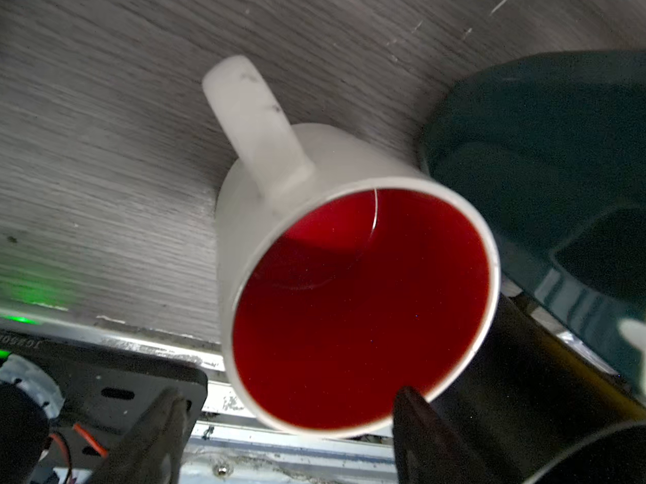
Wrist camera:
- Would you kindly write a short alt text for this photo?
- A white mug with a red interior, seen from above beside a dark green glossy object on a grey wood-grain surface.
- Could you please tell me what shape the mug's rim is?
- The mug's rim is round.
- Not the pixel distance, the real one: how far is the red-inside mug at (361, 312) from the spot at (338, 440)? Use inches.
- 5.5 inches.
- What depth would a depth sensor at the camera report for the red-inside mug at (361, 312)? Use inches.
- 6.2 inches.
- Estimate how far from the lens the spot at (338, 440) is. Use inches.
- 10.0 inches.
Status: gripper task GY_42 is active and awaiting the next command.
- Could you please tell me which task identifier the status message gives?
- The task identifier given is GY_42.
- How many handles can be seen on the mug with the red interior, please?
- One handle
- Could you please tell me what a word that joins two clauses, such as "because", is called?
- It is called a conjunction.
